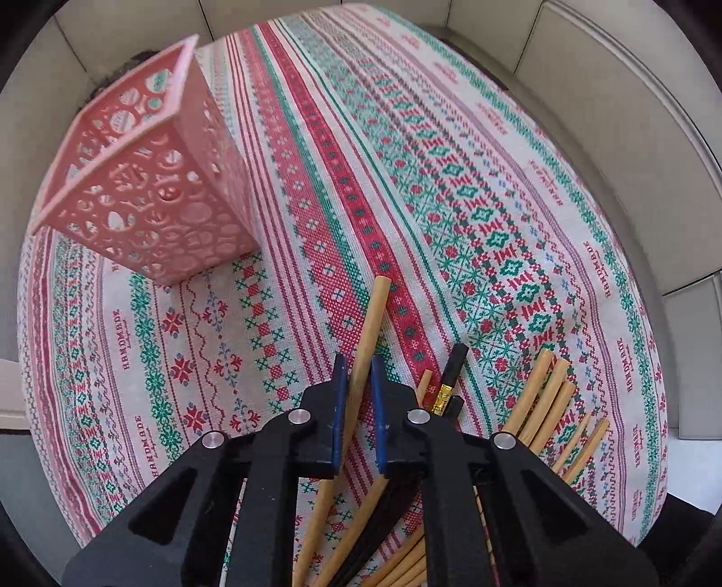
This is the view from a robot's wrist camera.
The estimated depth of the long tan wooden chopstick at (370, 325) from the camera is 5 in.
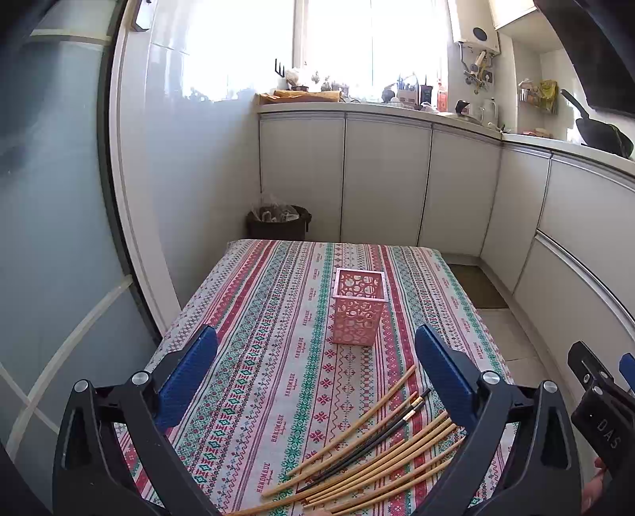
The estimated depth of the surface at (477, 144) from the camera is 35 in.
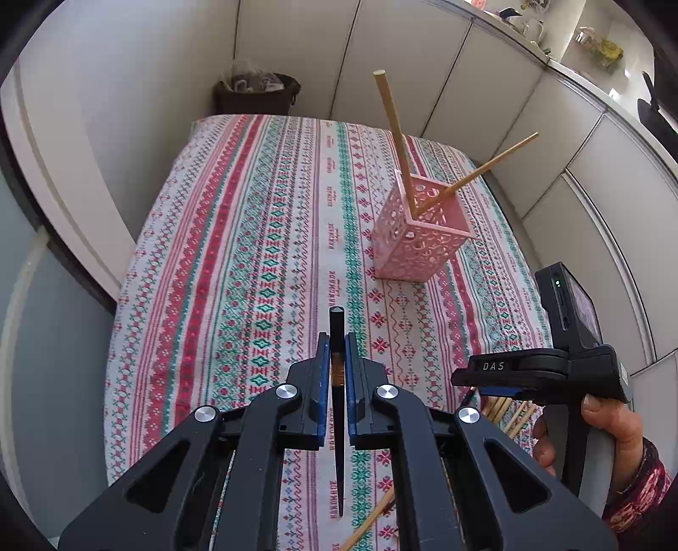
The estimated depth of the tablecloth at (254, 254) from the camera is 11 in.
